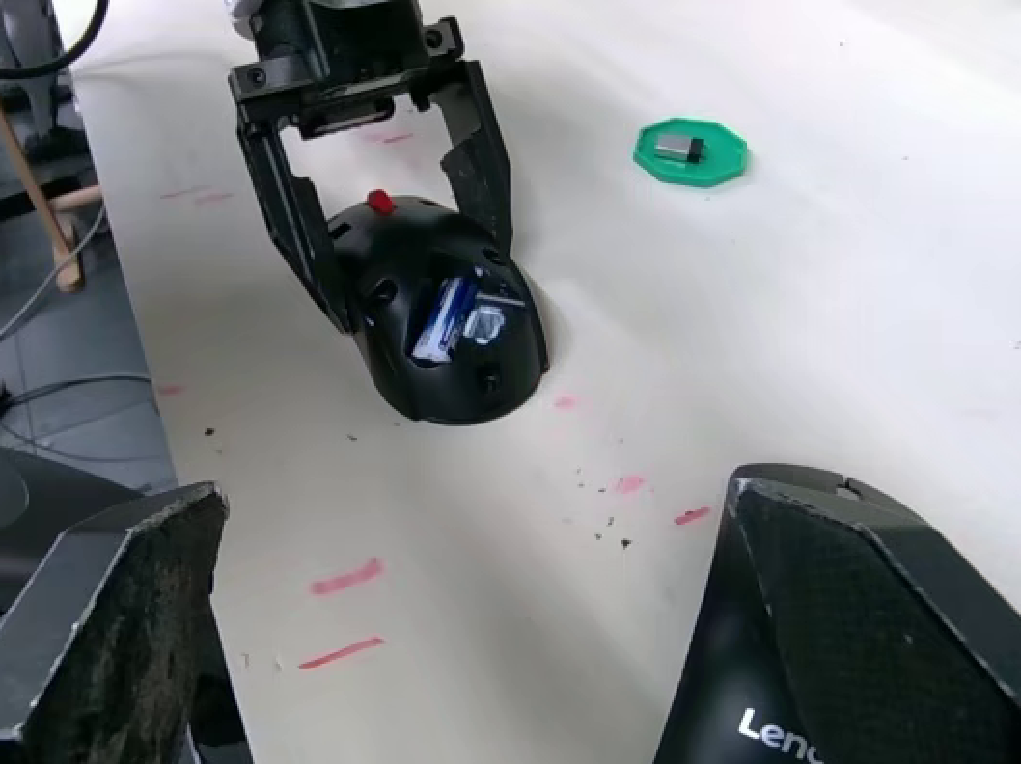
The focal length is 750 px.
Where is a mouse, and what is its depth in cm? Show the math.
Position in the image: (448, 332)
Edges: (354, 337), (517, 272)
Span in the image = sqrt((517 - 354)**2 + (337 - 272)**2) = 175 px
Real span ~ 5.8 cm
Distance = focal length * real span / span in the image = 750 * 5.8 / 175 = 24.9 cm
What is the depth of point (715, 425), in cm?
23.2
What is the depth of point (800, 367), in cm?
24.4
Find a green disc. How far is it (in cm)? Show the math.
Position in the image: (726, 155)
Edges: (637, 144), (748, 161)
Span in the image = sqrt((748 - 637)**2 + (161 - 144)**2) = 112 px
Real span ~ 4.6 cm
Distance = focal length * real span / span in the image = 750 * 4.6 / 112 = 30.8 cm
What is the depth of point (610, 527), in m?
0.214
